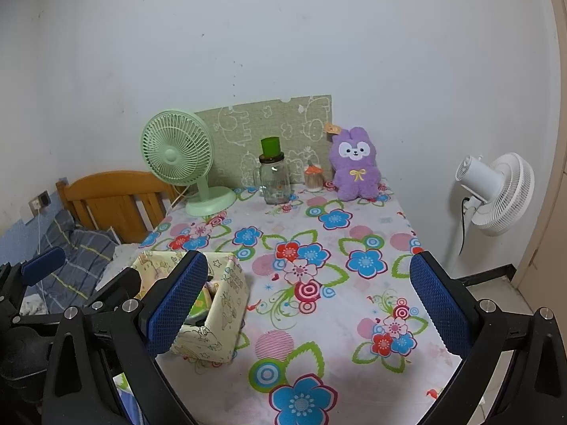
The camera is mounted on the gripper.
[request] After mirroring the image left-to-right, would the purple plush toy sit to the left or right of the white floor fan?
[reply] Right
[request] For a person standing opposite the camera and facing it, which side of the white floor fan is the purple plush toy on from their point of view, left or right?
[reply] Right
